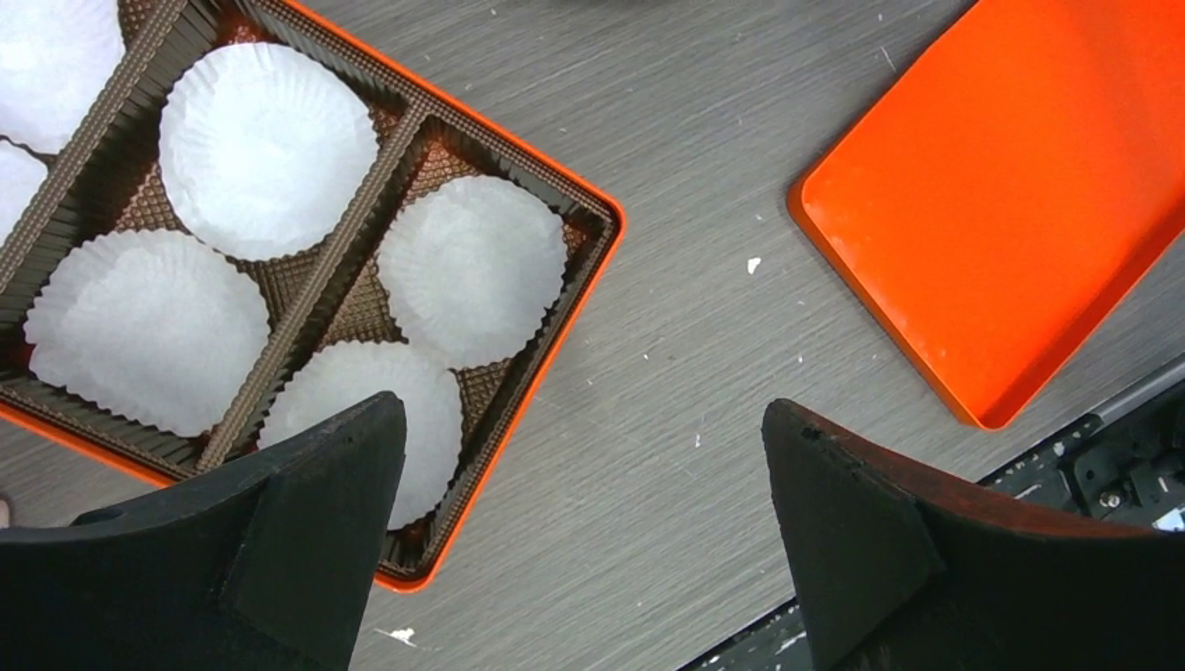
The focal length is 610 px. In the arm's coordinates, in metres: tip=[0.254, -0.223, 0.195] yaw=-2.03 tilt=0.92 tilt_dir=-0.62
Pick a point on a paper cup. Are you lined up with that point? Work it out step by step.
Paper cup: at (146, 327)
Where the gripper would land if it went straight down: (532, 387)
Error right in the picture ≈ -0.176 m
Error up in the picture ≈ 0.027 m
Picture right, in the arm's axes = (cos(yaw), sin(yaw)) = (cos(-2.03), sin(-2.03)) = (-0.443, -0.896)
Picture up, in the arm's axes = (-sin(yaw), cos(yaw)) = (0.896, -0.443)
Move = error right × picture right + error up × picture up = -0.176 × (-0.443, -0.896) + 0.027 × (0.896, -0.443) = (0.102, 0.146) m
New position = tip + move = (0.254, -0.223) + (0.102, 0.146) = (0.356, -0.077) m
Length of the move = √(0.102² + 0.146²) = 0.178 m
Lined up (within 0.02 m)? 0.178 ≥ 0.02, so no
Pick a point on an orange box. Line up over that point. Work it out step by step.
Orange box: at (990, 206)
Where the gripper would land if it went straight down: (532, 387)
Error right in the picture ≈ 0.296 m
Error up in the picture ≈ 0.108 m
Picture right, in the arm's axes = (cos(yaw), sin(yaw)) = (cos(-2.03), sin(-2.03)) = (-0.443, -0.896)
Picture up, in the arm's axes = (-sin(yaw), cos(yaw)) = (0.896, -0.443)
Move = error right × picture right + error up × picture up = 0.296 × (-0.443, -0.896) + 0.108 × (0.896, -0.443) = (-0.034, -0.313) m
New position = tip + move = (0.254, -0.223) + (-0.034, -0.313) = (0.220, -0.536) m
Length of the move = √((-0.034)² + (-0.313)²) = 0.315 m
Already lined up (within 0.02 m)? 0.315 ≥ 0.02, so no
